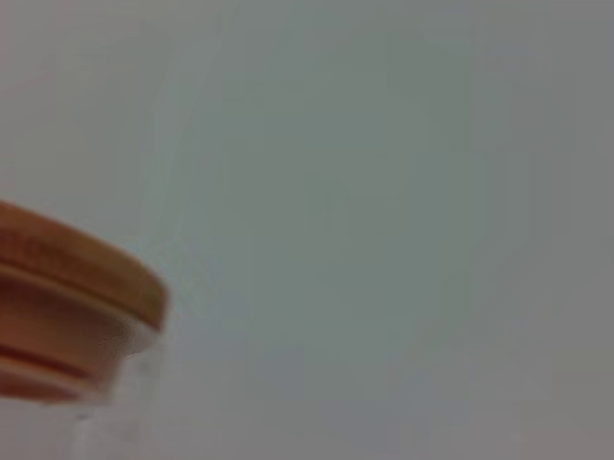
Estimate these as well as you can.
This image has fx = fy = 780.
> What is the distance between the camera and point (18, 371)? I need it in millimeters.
approx. 191 mm
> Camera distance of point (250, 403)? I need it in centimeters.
approx. 35.6 cm
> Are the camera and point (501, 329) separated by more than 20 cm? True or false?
true
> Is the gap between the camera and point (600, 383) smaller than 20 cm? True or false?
false
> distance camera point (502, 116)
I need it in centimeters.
approx. 37.7 cm
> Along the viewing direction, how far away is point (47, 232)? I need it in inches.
approx. 7.2 in
